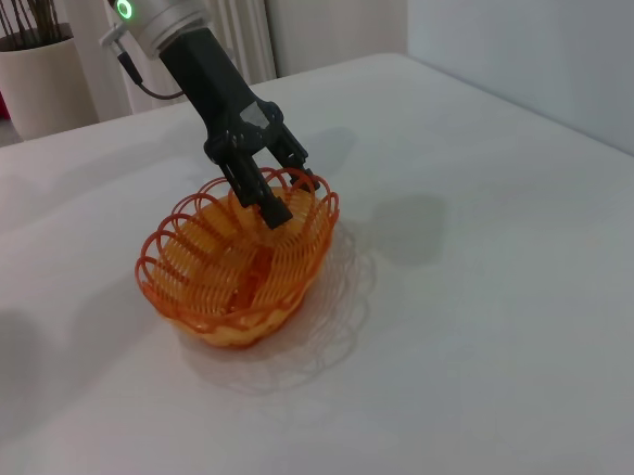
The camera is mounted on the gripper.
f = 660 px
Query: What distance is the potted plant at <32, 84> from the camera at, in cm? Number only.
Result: 182.4
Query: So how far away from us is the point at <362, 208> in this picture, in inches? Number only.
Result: 20.9
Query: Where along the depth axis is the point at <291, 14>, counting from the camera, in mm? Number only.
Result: 1846
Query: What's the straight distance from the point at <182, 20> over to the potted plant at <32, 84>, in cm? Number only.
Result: 158.7
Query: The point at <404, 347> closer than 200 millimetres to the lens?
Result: nope
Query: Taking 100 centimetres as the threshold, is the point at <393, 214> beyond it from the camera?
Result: nope
